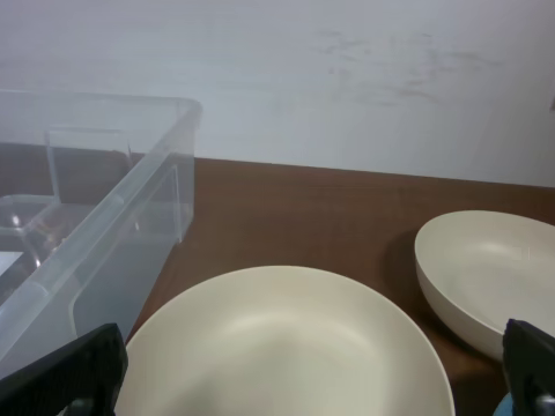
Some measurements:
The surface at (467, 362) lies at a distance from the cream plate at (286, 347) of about 147 millimeters.
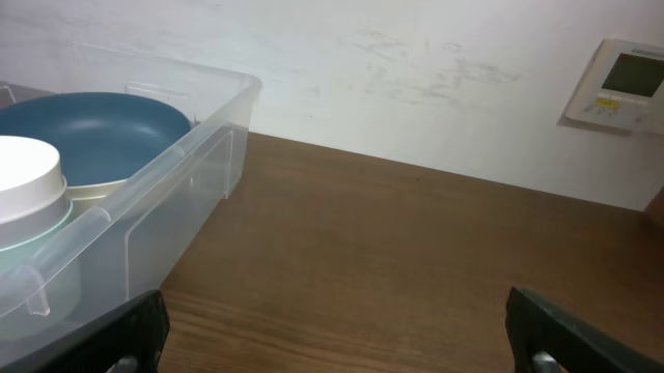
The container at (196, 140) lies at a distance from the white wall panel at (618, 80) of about 629 millimeters.
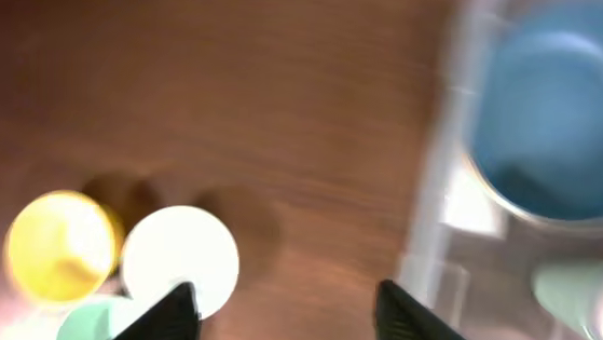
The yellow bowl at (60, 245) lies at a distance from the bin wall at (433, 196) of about 440 millimeters.
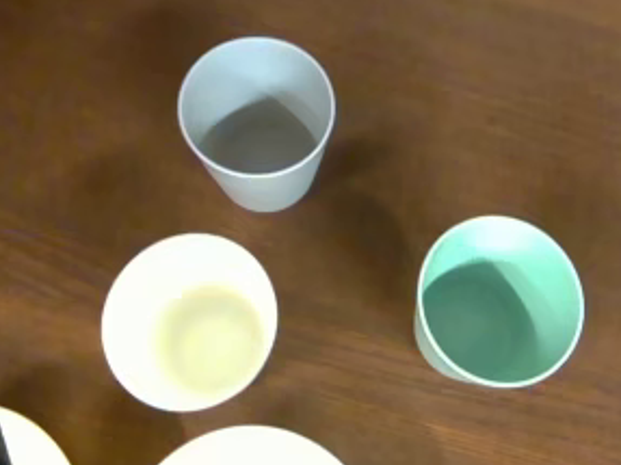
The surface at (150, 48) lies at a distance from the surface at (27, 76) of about 78 millimeters.
